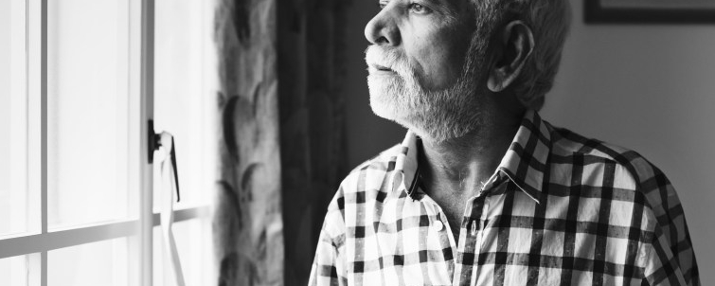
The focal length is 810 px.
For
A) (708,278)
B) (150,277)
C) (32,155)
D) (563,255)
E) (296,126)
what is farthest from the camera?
(708,278)

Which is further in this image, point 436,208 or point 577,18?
point 577,18

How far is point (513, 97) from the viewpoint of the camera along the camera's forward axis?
1.11 m

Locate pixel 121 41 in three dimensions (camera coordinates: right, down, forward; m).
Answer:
(-0.44, -0.19, 1.53)

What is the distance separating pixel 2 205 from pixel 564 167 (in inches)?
32.1

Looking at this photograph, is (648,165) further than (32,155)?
No

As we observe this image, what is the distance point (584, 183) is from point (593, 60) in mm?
1457

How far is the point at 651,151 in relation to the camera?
239cm

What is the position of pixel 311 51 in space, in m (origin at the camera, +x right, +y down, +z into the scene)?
(-0.12, -0.24, 2.13)

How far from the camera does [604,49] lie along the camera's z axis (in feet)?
7.86

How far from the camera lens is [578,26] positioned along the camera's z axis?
240cm

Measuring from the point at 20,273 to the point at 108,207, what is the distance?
272mm

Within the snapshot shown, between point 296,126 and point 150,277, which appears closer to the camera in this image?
point 150,277

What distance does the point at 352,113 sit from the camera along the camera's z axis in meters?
2.48

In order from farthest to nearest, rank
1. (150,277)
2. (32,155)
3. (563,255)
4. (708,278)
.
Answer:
(708,278) → (150,277) → (32,155) → (563,255)

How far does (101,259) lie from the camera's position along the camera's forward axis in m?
1.48

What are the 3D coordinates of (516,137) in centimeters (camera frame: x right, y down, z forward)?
(21, -1, 105)

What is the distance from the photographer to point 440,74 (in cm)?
105

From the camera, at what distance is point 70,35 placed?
1379 mm

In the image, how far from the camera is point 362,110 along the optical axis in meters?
2.48

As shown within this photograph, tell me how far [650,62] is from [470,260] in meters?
1.60

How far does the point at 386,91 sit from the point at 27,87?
0.59 meters

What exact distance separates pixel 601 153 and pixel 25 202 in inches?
34.0
